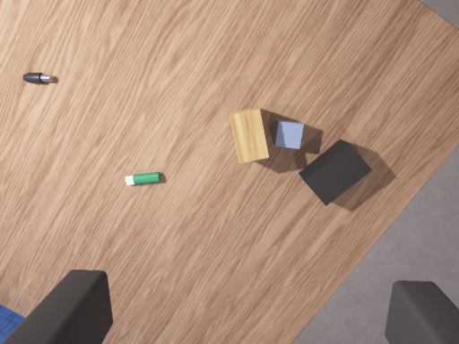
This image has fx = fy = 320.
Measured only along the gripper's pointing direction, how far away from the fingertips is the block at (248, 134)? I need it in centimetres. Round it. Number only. 29
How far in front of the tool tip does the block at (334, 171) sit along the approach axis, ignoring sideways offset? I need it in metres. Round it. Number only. 0.30
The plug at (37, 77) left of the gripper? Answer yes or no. Yes.
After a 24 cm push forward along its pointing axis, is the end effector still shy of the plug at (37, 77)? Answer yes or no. Yes.
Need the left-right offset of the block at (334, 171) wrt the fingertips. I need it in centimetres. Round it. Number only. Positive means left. -11
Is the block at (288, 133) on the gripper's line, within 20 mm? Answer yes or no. No.
